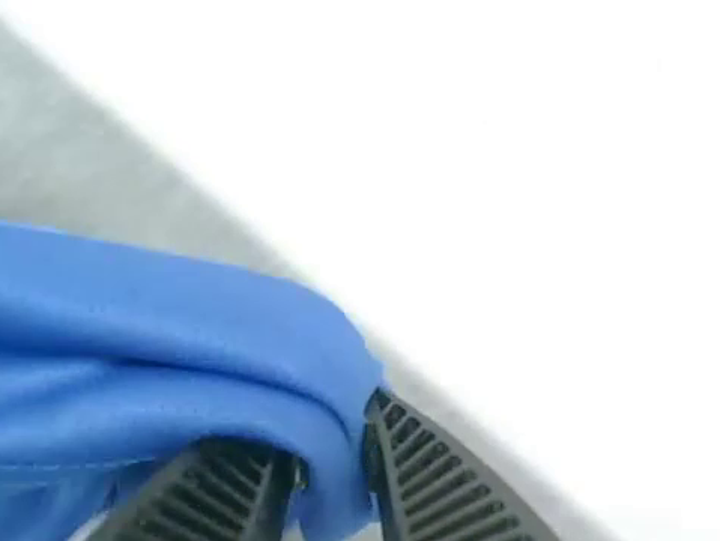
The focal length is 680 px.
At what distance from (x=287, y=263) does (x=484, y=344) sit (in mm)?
177

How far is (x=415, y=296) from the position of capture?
1.825ft

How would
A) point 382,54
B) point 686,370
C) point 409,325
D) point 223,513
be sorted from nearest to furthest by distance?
point 223,513 → point 382,54 → point 686,370 → point 409,325

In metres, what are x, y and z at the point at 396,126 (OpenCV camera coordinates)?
(0.026, -0.101, 0.480)

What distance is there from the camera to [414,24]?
0.438 meters

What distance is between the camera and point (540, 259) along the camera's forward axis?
499 millimetres

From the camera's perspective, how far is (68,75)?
1.736 ft

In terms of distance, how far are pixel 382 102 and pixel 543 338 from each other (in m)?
0.225

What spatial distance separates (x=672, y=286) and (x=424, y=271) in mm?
183

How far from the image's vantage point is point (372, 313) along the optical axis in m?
0.576

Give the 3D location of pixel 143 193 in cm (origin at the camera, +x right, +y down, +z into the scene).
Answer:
(-16.1, -5.8, 51.4)

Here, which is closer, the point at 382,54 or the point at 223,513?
the point at 223,513

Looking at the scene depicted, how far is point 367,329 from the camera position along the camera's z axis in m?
0.581

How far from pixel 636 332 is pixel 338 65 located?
0.295m

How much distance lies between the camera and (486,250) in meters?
0.510

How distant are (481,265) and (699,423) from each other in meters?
0.218

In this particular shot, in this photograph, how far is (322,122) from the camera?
0.498m

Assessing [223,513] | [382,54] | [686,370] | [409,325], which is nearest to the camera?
[223,513]

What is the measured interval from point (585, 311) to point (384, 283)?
0.528 feet

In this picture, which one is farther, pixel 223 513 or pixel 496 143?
pixel 496 143

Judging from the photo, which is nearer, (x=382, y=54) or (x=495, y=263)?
(x=382, y=54)

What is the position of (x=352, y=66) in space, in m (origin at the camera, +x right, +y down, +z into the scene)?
(-0.005, -0.139, 0.466)

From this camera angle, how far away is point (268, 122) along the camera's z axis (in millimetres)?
513
